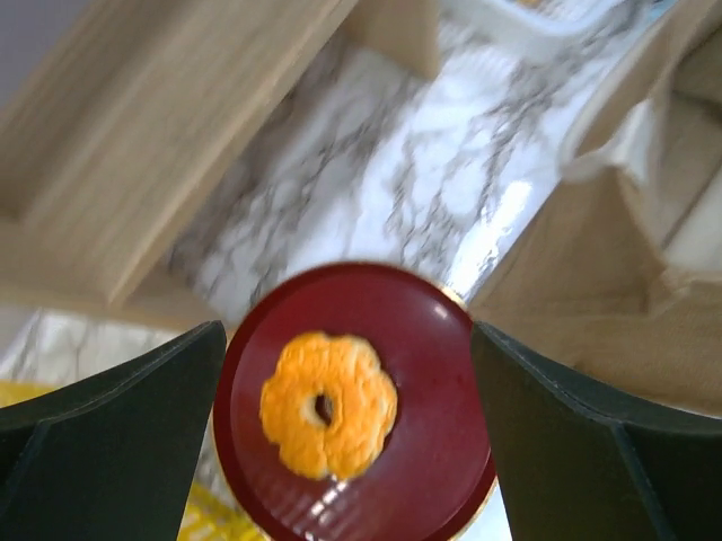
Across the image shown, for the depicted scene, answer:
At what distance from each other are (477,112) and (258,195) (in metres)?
0.279

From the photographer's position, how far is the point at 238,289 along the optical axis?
51.9 centimetres

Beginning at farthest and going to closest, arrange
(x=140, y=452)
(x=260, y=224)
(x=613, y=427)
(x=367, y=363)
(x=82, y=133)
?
(x=260, y=224)
(x=367, y=363)
(x=82, y=133)
(x=140, y=452)
(x=613, y=427)

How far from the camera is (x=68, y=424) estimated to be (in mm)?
72

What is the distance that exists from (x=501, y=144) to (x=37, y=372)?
0.624 m

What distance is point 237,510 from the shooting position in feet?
1.503

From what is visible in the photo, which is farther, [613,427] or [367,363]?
[367,363]

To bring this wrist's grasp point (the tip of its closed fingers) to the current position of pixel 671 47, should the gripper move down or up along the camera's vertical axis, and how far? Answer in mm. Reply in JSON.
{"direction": "up", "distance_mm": 150}

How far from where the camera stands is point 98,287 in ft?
0.991

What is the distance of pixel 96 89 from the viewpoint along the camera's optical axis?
34.2 cm

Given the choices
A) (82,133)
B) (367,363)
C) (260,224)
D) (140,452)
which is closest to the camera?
(140,452)

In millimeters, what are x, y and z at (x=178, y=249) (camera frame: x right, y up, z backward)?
(-230, 33, -546)

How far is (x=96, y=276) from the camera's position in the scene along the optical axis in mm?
305

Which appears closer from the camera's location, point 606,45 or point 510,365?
point 510,365

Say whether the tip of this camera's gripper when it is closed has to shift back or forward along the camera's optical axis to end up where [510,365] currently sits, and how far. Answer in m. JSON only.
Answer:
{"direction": "back", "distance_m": 0.039}

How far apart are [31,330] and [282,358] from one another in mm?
362

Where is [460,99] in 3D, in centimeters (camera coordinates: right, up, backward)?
(11.4, 20.8, -51.9)

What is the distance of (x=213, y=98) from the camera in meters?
0.319

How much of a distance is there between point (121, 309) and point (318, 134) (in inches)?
12.88

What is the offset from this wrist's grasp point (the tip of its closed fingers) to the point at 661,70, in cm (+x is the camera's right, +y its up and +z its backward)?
(17.6, 13.6, -10.0)

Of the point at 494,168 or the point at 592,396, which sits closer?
the point at 592,396

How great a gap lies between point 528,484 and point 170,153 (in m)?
0.310

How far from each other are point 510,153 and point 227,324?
37.5 cm

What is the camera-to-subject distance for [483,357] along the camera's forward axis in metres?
0.136

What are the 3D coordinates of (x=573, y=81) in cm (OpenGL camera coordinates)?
(23.9, 22.2, -49.9)

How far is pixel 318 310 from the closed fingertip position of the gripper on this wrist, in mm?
345

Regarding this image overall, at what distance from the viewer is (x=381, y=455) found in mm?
446
